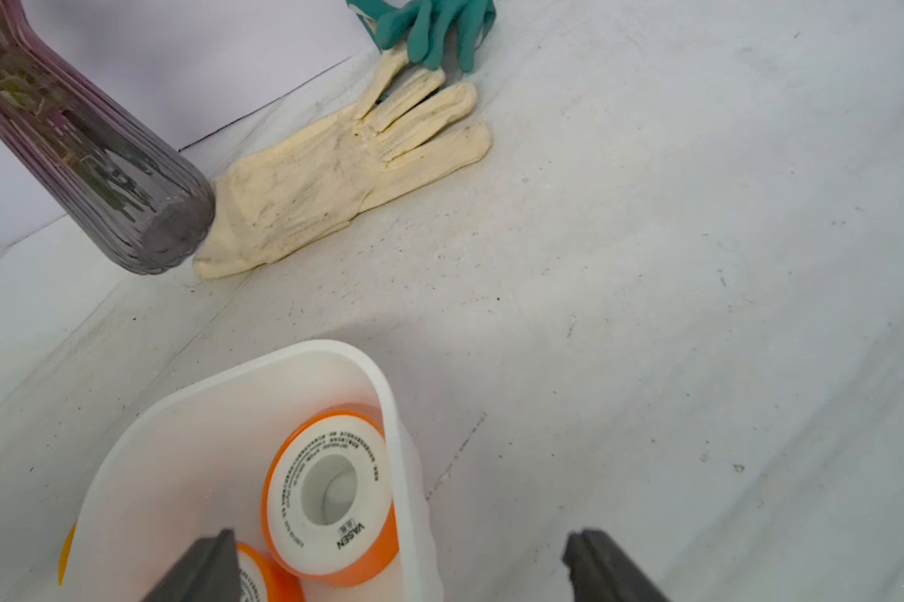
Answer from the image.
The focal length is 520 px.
The side-to-side move that centers the gripper on the teal glove at (431, 13) is 1.0 inches right.
From the end effector fingertips to the orange-white spool at (328, 486) it is 6.8 inches.
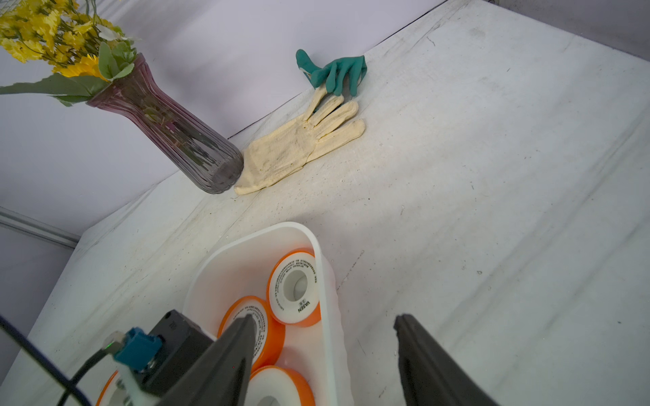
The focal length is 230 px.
The side-to-side move that centers the gripper on the teal glove at (350, 66) is 1.9 inches right.
From the end effector fingertips to the cream glove at (276, 155) it is 14.2 inches.
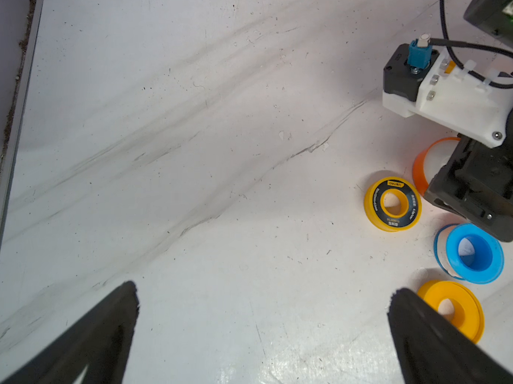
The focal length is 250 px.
The side-to-side move that centers the gripper on the black-and-yellow sealing-tape spool at (393, 220) is 5.0 inches right.
